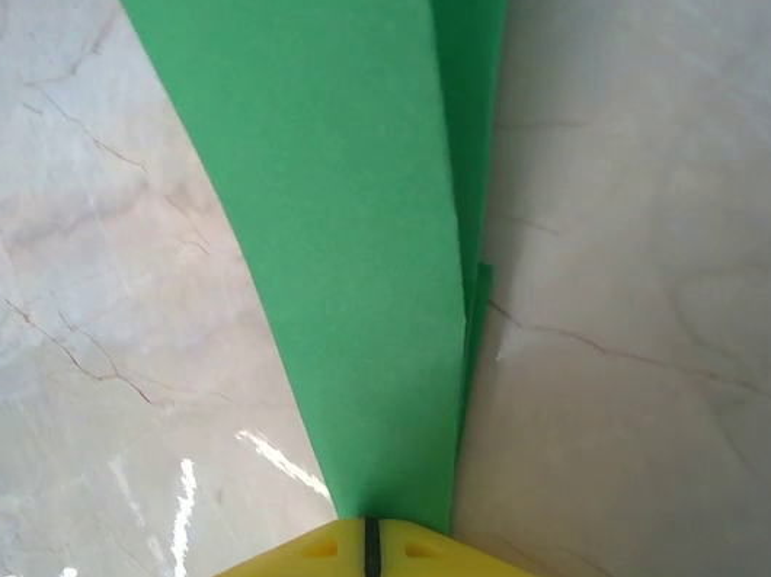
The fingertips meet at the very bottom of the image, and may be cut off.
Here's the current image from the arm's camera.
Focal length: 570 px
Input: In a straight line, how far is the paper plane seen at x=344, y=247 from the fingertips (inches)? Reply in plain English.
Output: The paper plane seen at x=344, y=247 sits 2.0 in from the gripper's fingertips.
